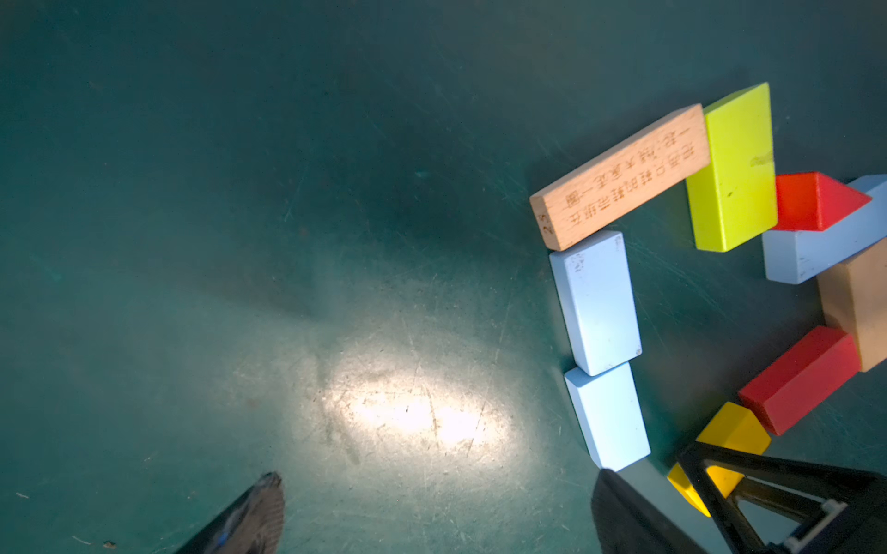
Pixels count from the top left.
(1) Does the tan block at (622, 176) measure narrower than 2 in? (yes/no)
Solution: yes
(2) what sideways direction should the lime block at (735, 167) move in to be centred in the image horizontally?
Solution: left
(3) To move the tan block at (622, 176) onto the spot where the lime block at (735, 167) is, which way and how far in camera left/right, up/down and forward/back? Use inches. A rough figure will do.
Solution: right: 2 in; up: 0 in; forward: 0 in
